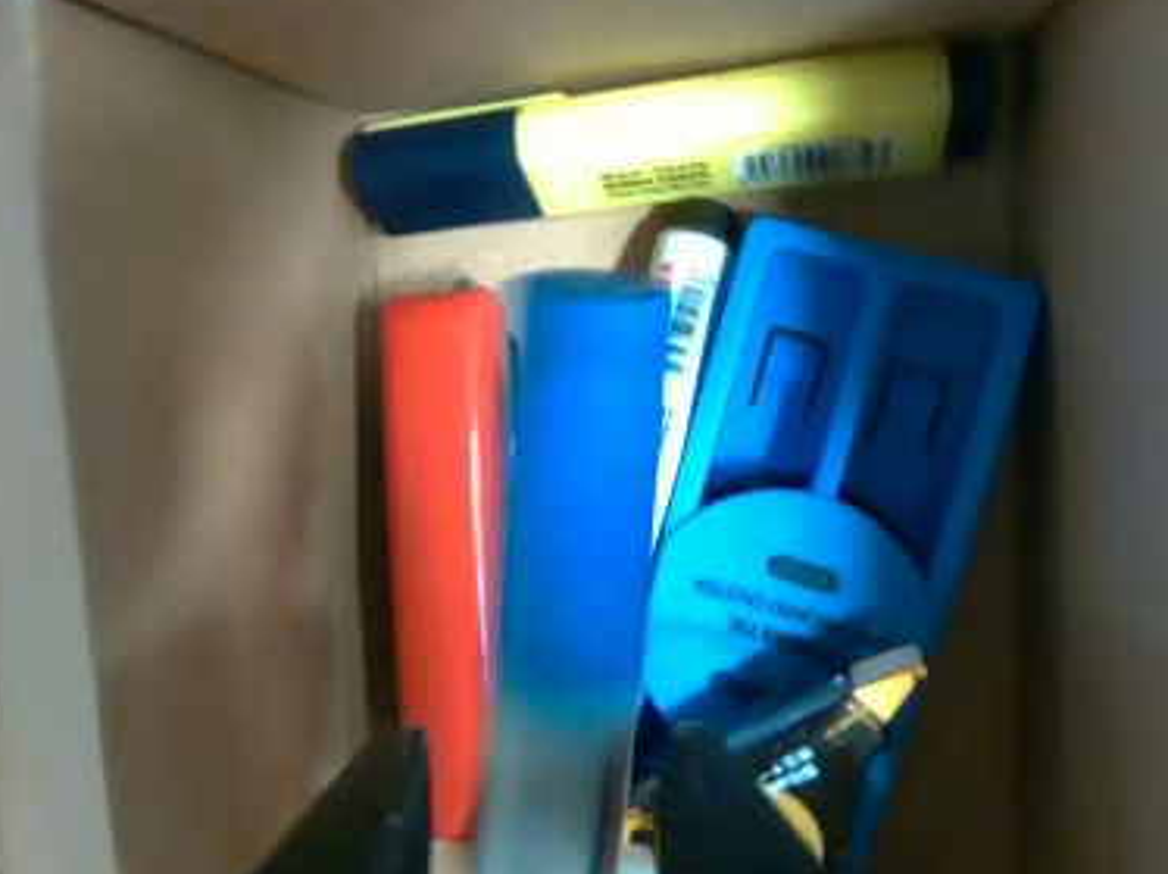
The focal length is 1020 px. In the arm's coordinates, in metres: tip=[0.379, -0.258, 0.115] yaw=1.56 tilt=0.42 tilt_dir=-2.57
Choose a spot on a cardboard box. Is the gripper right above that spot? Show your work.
Cardboard box: pixel (123, 79)
Where the gripper would land: (650, 552)
Gap right in the picture ≈ -0.067 m
Gap up in the picture ≈ 0.074 m
Picture right, in the arm's axes = (cos(yaw), sin(yaw)) = (cos(1.56), sin(1.56)) = (0.011, 1.000)
Picture up, in the arm's axes = (-sin(yaw), cos(yaw)) = (-1.000, 0.011)
Move = gap right × picture right + gap up × picture up = -0.067 × (0.011, 1.000) + 0.074 × (-1.000, 0.011) = (-0.075, -0.066) m
New position = tip + move = (0.379, -0.258) + (-0.075, -0.066) = (0.304, -0.324) m
Length of the move = √((-0.075)² + (-0.066)²) = 0.100 m
Lined up (within 0.02 m)? 0.100 ≥ 0.02, so no
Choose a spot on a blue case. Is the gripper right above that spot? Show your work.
Blue case: pixel (872, 338)
Where the gripper would land: (650, 552)
Gap right in the picture ≈ 0.038 m
Gap up in the picture ≈ 0.039 m
Picture right, in the arm's axes = (cos(yaw), sin(yaw)) = (cos(1.56), sin(1.56)) = (0.011, 1.000)
Picture up, in the arm's axes = (-sin(yaw), cos(yaw)) = (-1.000, 0.011)
Move = gap right × picture right + gap up × picture up = 0.038 × (0.011, 1.000) + 0.039 × (-1.000, 0.011) = (-0.039, 0.038) m
New position = tip + move = (0.379, -0.258) + (-0.039, 0.038) = (0.340, -0.220) m
Length of the move = √((-0.039)² + 0.038²) = 0.054 m
Lined up (within 0.02 m)? 0.054 ≥ 0.02, so no
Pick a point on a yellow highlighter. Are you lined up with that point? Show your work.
Yellow highlighter: pixel (885, 110)
Where the gripper would land: (650, 552)
Gap right in the picture ≈ 0.038 m
Gap up in the picture ≈ 0.078 m
Picture right, in the arm's axes = (cos(yaw), sin(yaw)) = (cos(1.56), sin(1.56)) = (0.011, 1.000)
Picture up, in the arm's axes = (-sin(yaw), cos(yaw)) = (-1.000, 0.011)
Move = gap right × picture right + gap up × picture up = 0.038 × (0.011, 1.000) + 0.078 × (-1.000, 0.011) = (-0.078, 0.039) m
New position = tip + move = (0.379, -0.258) + (-0.078, 0.039) = (0.301, -0.219) m
Length of the move = √((-0.078)² + 0.039²) = 0.087 m
Lined up (within 0.02 m)? 0.087 ≥ 0.02, so no
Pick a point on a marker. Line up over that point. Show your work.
Marker: pixel (691, 251)
Where the gripper would land: (650, 552)
Gap right in the picture ≈ 0.005 m
Gap up in the picture ≈ 0.055 m
Picture right, in the arm's axes = (cos(yaw), sin(yaw)) = (cos(1.56), sin(1.56)) = (0.011, 1.000)
Picture up, in the arm's axes = (-sin(yaw), cos(yaw)) = (-1.000, 0.011)
Move = gap right × picture right + gap up × picture up = 0.005 × (0.011, 1.000) + 0.055 × (-1.000, 0.011) = (-0.055, 0.006) m
New position = tip + move = (0.379, -0.258) + (-0.055, 0.006) = (0.324, -0.252) m
Length of the move = √((-0.055)² + 0.006²) = 0.055 m
Lined up before the move (within 0.02 m)? 0.055 ≥ 0.02, so no
